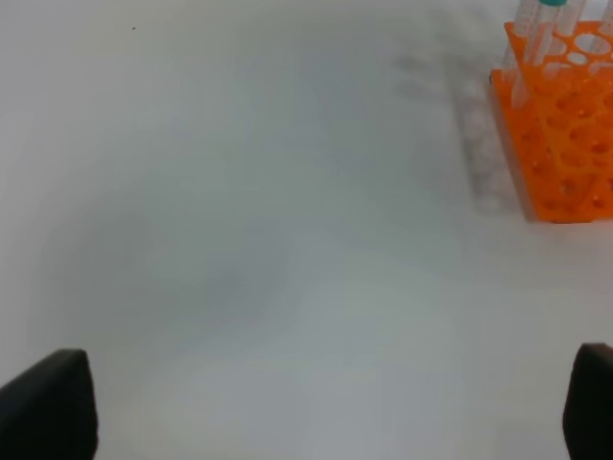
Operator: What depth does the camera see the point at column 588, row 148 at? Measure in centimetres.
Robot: around 38.9 centimetres
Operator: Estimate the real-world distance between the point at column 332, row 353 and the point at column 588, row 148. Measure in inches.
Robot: around 8.2 inches
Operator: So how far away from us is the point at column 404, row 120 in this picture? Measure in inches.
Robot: around 18.3 inches
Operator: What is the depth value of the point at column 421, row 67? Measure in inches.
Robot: around 19.9 inches
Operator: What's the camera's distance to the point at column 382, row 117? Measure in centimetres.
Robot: around 46.6 centimetres
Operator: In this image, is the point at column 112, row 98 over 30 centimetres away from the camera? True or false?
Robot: true
